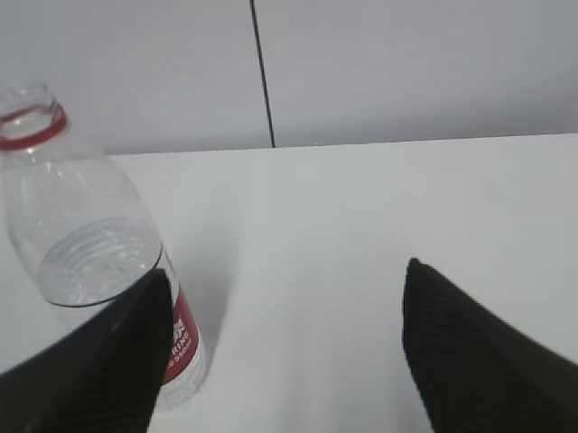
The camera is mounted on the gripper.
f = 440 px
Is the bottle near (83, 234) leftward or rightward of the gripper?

left

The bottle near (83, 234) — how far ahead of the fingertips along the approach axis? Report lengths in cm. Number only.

8.2

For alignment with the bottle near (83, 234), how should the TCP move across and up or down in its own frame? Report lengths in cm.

9.2 left, then 2.5 down

